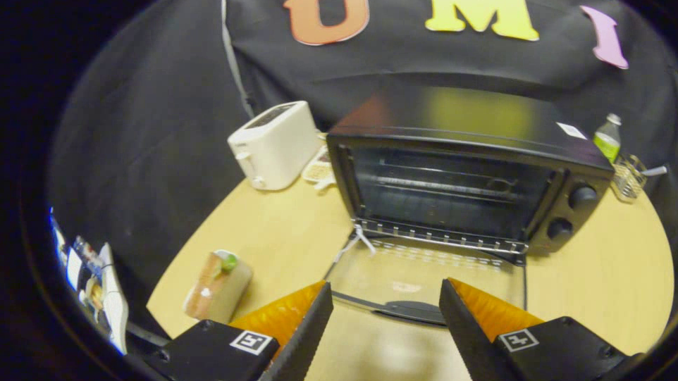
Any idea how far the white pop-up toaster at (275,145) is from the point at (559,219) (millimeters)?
516 millimetres

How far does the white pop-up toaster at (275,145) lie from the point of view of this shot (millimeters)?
470 millimetres

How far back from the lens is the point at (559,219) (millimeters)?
166 millimetres

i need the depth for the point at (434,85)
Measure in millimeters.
576 millimetres

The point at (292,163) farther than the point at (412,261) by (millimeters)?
233 millimetres

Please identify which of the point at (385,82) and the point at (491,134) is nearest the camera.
The point at (491,134)

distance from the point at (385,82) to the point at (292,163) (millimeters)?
411 millimetres

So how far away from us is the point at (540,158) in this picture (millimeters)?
144 millimetres

